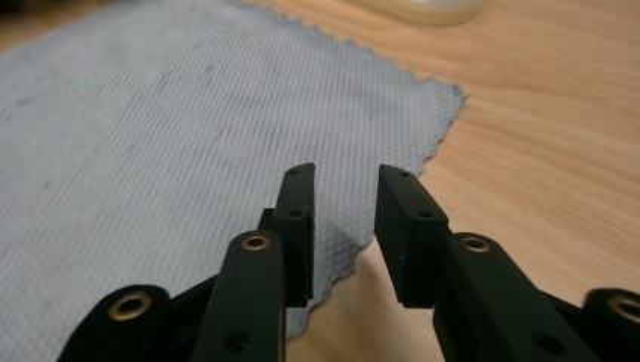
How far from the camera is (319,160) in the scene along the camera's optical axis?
146 mm

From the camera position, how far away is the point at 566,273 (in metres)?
0.12

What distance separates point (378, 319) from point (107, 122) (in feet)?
0.50

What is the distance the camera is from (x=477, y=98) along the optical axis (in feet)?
0.55

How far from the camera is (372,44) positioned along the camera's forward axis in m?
0.20

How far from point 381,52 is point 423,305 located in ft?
0.51

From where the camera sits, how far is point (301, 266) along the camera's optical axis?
3.05 inches

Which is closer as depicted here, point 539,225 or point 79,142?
point 539,225

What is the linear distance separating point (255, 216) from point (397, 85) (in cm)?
10.4

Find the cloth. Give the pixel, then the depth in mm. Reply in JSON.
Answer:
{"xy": [153, 113], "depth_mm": 163}

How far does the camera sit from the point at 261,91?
0.566ft

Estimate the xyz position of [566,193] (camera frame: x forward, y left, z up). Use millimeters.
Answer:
(135, -103, -5)

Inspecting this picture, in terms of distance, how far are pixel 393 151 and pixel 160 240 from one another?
0.10 metres

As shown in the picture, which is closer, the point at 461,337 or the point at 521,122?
the point at 461,337

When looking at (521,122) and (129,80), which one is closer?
(521,122)

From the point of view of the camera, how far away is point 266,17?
0.21 m

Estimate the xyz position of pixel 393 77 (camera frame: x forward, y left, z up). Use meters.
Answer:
(0.178, -0.041, 0.057)

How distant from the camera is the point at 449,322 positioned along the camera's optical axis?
2.74 inches
